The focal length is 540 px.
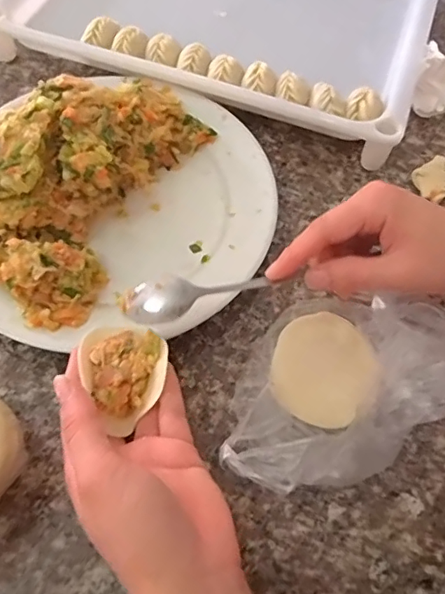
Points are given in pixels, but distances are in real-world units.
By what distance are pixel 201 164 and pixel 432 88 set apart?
0.22 meters

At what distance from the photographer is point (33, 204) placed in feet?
1.14

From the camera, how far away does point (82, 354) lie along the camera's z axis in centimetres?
31.9

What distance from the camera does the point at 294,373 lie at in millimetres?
355

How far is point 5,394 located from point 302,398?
191mm

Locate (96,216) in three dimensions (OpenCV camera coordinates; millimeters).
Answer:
(-94, -61, 400)

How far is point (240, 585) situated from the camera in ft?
0.82

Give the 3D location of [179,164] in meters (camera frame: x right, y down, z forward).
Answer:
(-0.034, -0.107, 0.427)

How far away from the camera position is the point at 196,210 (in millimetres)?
410

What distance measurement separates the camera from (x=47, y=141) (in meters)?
0.34

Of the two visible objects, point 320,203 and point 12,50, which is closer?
point 320,203

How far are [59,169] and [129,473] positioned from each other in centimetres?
20.2

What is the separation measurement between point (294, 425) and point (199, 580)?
0.412 ft

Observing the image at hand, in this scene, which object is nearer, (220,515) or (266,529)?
(220,515)

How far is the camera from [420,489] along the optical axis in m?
0.33

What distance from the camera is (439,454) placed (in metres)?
0.34

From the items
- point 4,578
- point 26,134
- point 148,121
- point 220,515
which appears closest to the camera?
point 220,515

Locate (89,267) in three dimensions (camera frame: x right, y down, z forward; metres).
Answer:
(-0.091, -0.021, 0.366)

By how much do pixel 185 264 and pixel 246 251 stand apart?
45 millimetres

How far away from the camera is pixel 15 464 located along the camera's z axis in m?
0.29

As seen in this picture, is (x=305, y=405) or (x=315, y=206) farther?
(x=315, y=206)

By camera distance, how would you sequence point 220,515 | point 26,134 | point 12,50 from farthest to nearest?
point 12,50, point 26,134, point 220,515

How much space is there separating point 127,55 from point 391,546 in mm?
409
